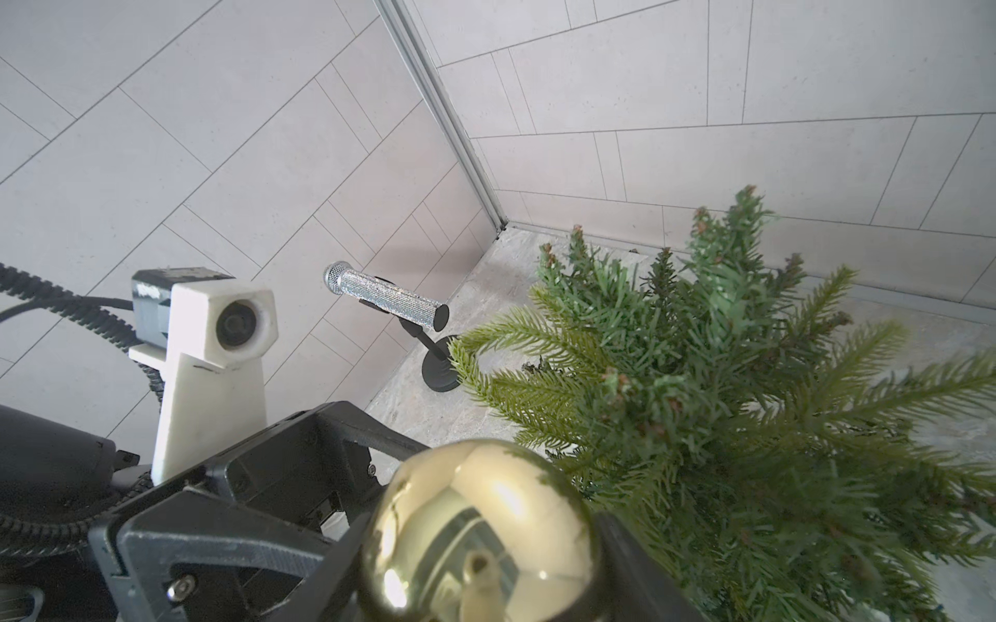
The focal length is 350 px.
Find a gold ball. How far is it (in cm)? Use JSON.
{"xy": [482, 547], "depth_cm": 7.0}
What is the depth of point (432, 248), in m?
0.792
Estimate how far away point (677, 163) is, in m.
0.482
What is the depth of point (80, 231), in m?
0.451
